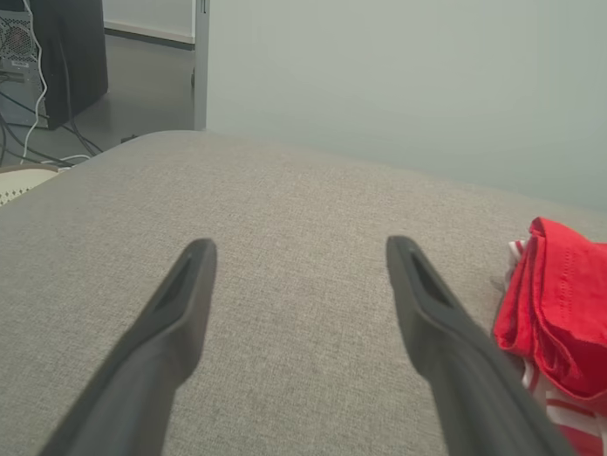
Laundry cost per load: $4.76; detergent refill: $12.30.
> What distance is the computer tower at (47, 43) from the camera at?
1.220 meters
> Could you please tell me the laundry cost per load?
The laundry cost per load is $4.76.
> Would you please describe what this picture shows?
Two dark gripper fingers reach over a grey fabric-like surface with folded red cloth and a red-and-white striped cloth at the right, while a pale panel and dark equipment with cables are in the background.
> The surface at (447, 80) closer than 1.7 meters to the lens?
yep
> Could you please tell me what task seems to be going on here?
The gripper seems to be getting ready to handle folded cloth on a grey surface.
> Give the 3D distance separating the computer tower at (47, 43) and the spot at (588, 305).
1.453 meters
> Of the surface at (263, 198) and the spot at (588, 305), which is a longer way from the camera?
the surface at (263, 198)
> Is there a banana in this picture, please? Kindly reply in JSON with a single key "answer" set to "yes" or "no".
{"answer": "no"}
